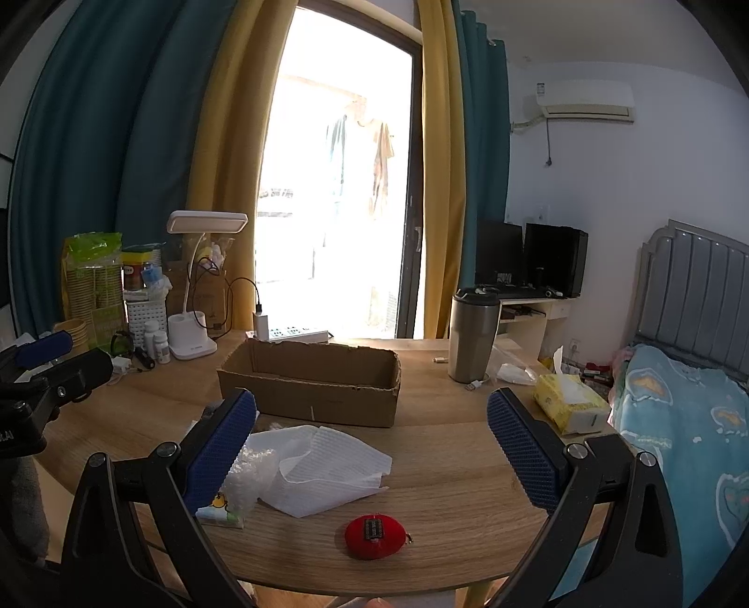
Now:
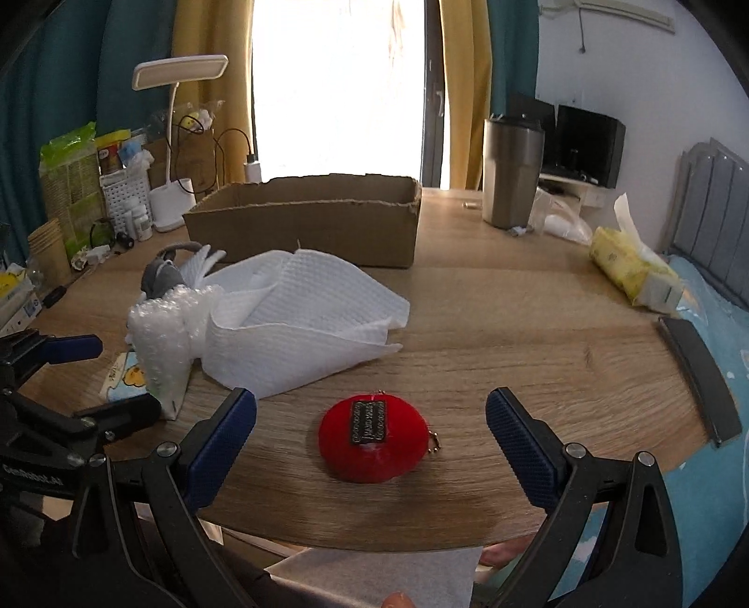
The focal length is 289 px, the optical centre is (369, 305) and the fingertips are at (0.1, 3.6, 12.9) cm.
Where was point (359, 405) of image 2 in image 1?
[368, 521]
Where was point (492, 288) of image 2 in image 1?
[448, 440]
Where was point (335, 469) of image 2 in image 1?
[353, 553]
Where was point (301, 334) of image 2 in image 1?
[330, 484]
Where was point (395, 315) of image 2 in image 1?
[383, 468]
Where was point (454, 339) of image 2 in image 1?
[420, 479]
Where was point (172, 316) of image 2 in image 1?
[253, 472]
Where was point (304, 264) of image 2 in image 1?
[326, 438]
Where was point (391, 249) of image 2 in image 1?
[377, 416]
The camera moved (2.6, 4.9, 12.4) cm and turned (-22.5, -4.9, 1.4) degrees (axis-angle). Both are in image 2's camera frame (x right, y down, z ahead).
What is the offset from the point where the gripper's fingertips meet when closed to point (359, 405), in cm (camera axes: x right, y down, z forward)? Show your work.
Match in image 1: (368, 521)
Lens distortion: large, but it has little effect on this depth
With the camera's turn undone = (368, 521) rotated by (22.5, 4.9, -1.4) degrees = (394, 379)
Parallax in x = 394 - 359 = 35 px
Pixels from centre = 394 - 369 = 25 px
Depth = (focal length · move right - pixels from centre · move ahead) / parallax = (289 · 2.6 - 25 · 12.4) / 35 = (751.4 - 310) / 35 = 441.4 / 35 = 12.6 cm
Right of the camera ≈ -0.5 cm
Down from the camera ≈ 4.5 cm
From the fingertips = (right, down, depth) - fingertips = (-0.5, 4.5, 12.6) - (0.1, 3.6, 12.9) = (-0.6, 0.9, -0.3) cm
Would closing now pinch that exact spot? yes
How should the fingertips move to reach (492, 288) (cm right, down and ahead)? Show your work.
Match in image 1: (448, 440)
Lens distortion: too large to triangulate
Depth ≈ 24.9 cm
Right of the camera ≈ 11.3 cm
Down from the camera ≈ -1.6 cm
From the fingertips = (right, down, depth) - fingertips = (11.3, -1.6, 24.9) - (0.1, 3.6, 12.9) = (11.2, -5.2, 12.0) cm
Would closing now pinch that exact spot? no
